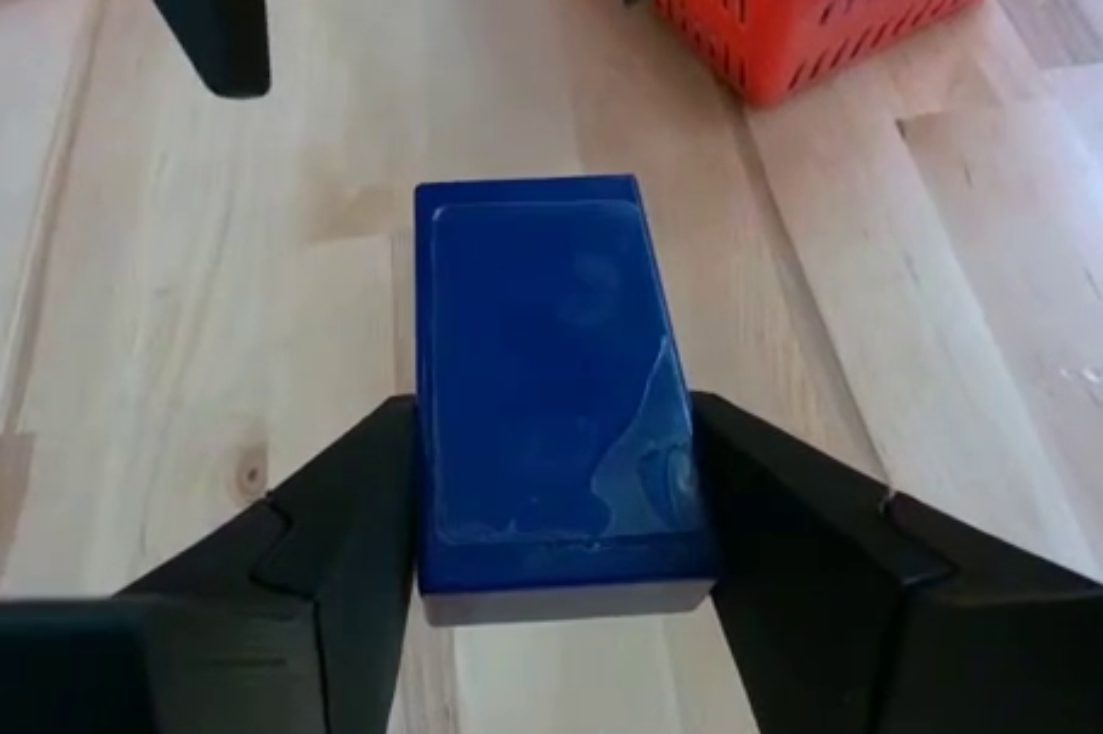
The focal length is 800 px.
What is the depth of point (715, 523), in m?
0.091
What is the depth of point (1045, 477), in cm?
16.7
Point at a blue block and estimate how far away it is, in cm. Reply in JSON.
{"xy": [564, 528], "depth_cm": 9.0}
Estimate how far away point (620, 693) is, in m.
0.159
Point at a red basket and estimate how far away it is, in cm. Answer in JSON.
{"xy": [781, 27], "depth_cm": 19.4}
